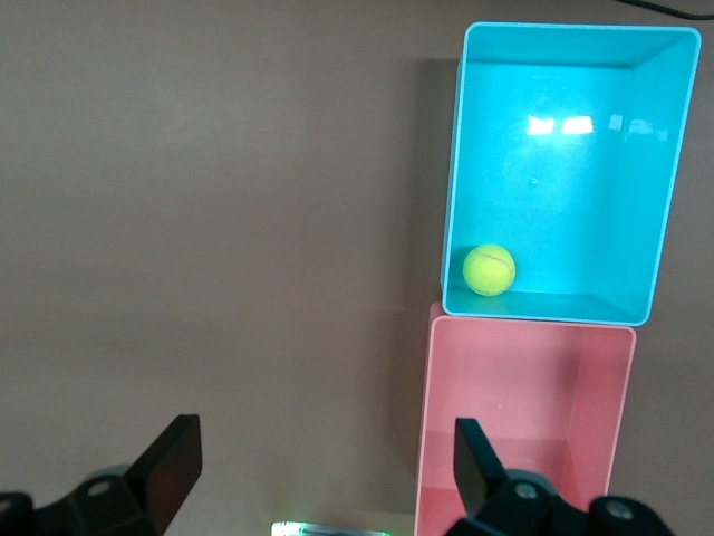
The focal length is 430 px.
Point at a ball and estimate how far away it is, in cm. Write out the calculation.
Position in the image: (489, 267)
Edges: (463, 270), (514, 270)
Size in the image = 514 - 463 = 51 px
Actual size ≈ 6.3 cm
Distance from the camera = focal length × actual size / size in the image = 430 × 6.3 / 51 = 53.1 cm
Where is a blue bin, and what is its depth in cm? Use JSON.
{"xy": [571, 112], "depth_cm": 54.6}
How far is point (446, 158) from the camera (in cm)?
56.5
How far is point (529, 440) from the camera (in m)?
0.64
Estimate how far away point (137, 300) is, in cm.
63.0
